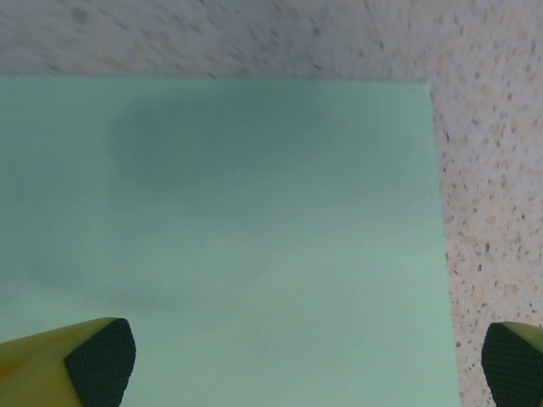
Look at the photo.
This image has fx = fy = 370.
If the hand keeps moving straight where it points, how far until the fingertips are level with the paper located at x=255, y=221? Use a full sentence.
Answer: Only counting the approach direction, the paper located at x=255, y=221 is forward of the fingertip plane by 6.7 cm.
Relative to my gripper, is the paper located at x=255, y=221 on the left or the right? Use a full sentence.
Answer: To line up with the paper located at x=255, y=221, the gripper must shift left.
